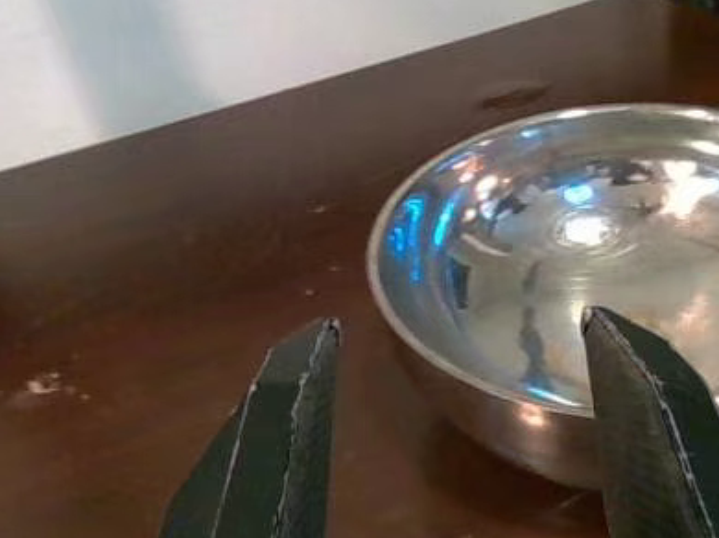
If I'm looking through this camera, how far away is the spot at (x=506, y=411) in millimeters?
Answer: 181 millimetres
farther from camera: the spot at (x=166, y=238) than the spot at (x=533, y=323)? Answer yes or no.
Answer: yes
is the spot at (x=399, y=468) closer than 100 millimetres to the camera
Answer yes or no.
Answer: no
Let me know the depth of the spot at (x=207, y=483). In millimeters, please.
Answer: 75 millimetres
Distance of the spot at (x=487, y=174) relative to the spot at (x=506, y=411) in millimeters?
Answer: 116 millimetres
What is the depth value of the spot at (x=487, y=174) in millimeters?
Answer: 273 millimetres
Give the depth of the spot at (x=174, y=222) relative to the camera. In millimeters, please.
Answer: 419 millimetres
